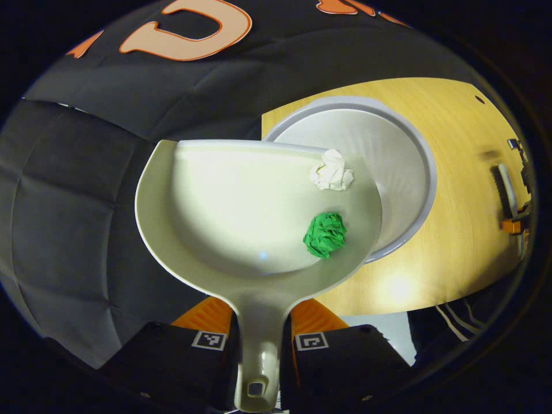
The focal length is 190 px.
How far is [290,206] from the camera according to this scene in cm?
14.4

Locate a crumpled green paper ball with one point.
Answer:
(325, 234)

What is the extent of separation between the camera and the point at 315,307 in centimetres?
9.2

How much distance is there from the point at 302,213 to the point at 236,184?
5.7 centimetres

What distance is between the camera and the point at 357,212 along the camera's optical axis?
0.141 m

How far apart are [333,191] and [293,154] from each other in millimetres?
48

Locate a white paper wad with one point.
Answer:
(331, 171)

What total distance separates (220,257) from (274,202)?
6.3 centimetres

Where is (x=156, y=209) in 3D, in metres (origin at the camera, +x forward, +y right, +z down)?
(0.112, -0.085, 0.002)

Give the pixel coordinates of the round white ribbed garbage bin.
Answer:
(396, 172)

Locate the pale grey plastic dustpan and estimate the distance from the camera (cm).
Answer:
[235, 207], 13.8 cm

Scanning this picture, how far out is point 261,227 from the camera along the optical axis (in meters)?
0.139

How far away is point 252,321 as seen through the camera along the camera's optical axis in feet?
0.272

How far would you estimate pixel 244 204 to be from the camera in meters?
0.139

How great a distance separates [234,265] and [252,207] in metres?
0.051

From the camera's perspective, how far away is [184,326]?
0.213 ft

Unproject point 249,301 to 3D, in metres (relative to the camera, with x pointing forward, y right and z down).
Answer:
(0.095, -0.015, 0.064)

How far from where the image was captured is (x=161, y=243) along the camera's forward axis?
102mm
